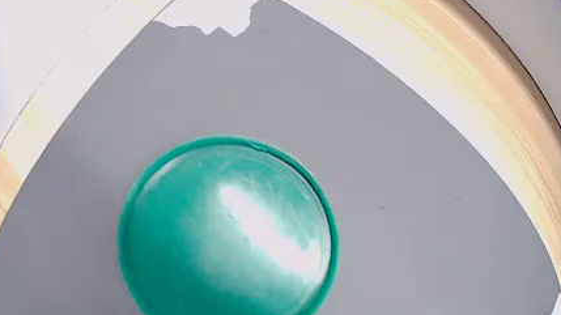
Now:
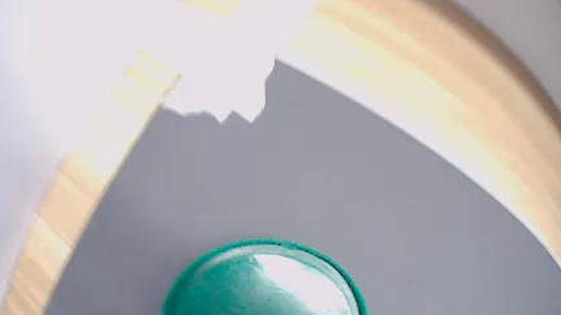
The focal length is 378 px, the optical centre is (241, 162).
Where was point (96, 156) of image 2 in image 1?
[85, 61]
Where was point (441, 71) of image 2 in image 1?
[415, 24]
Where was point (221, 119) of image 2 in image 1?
[207, 33]
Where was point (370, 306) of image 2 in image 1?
[337, 225]
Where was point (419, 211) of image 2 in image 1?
[387, 137]
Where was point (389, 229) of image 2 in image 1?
[357, 148]
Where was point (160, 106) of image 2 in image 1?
[152, 21]
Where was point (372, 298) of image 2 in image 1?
[341, 214]
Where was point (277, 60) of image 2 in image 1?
out of view
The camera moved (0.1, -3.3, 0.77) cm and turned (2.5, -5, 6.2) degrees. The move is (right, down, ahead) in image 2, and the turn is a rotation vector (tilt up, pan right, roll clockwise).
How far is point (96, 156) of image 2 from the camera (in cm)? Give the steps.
Same point in image 1: (85, 61)
Lens distortion: too large to triangulate
Depth ~ 16.8 cm
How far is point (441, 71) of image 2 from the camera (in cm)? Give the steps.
Same point in image 1: (415, 24)
Lens distortion: too large to triangulate
Depth ~ 15.3 cm
